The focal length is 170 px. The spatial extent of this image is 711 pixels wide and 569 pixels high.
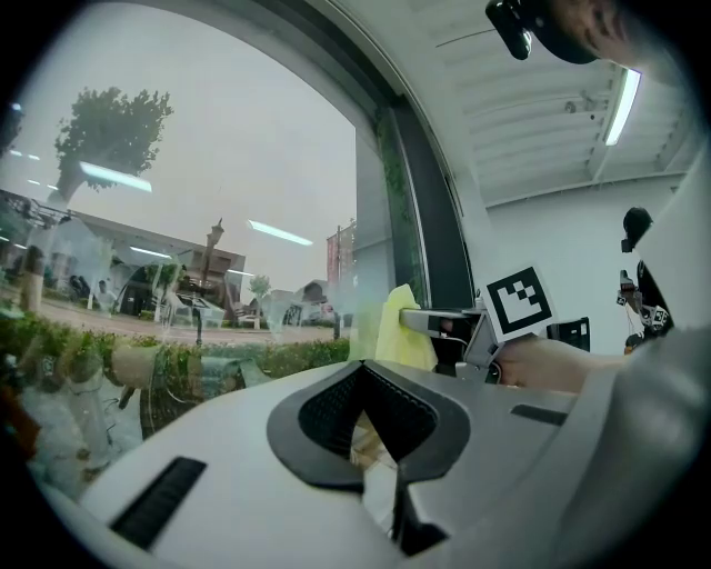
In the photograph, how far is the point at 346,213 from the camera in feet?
1.895

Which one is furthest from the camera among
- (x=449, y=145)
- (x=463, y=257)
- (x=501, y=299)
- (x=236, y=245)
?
(x=449, y=145)

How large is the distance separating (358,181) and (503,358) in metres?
0.714

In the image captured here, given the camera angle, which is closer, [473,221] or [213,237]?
[213,237]

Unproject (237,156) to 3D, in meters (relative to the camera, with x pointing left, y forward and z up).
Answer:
(0.326, 0.331, 0.339)

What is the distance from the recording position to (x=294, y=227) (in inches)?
17.85

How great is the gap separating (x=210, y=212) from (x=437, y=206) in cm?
68.7

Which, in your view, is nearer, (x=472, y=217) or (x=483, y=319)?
(x=483, y=319)

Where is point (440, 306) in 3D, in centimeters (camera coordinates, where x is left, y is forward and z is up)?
(-25.4, 48.0, -7.8)

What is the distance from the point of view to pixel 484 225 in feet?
3.959

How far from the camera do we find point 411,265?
540mm

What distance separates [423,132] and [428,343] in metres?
0.933

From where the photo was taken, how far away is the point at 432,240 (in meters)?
0.531

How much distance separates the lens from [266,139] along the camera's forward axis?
15.12 inches

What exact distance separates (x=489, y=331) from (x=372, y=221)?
582mm

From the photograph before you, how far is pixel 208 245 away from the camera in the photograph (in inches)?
11.80

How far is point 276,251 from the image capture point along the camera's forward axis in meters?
0.411

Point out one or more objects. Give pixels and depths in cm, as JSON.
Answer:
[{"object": "yellow cloth", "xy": [400, 332], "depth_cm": 24.0}]
